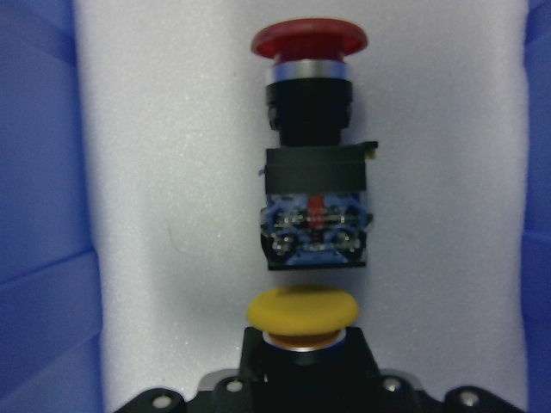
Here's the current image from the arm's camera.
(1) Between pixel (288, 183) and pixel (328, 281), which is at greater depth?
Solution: pixel (328, 281)
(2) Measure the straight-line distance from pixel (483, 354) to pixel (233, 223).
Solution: 11.3 centimeters
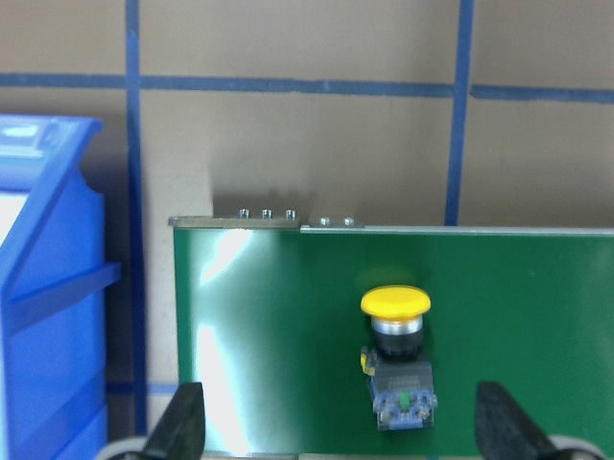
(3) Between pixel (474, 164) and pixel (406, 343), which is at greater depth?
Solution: pixel (474, 164)
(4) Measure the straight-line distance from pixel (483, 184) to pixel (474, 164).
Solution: 1.7 centimeters
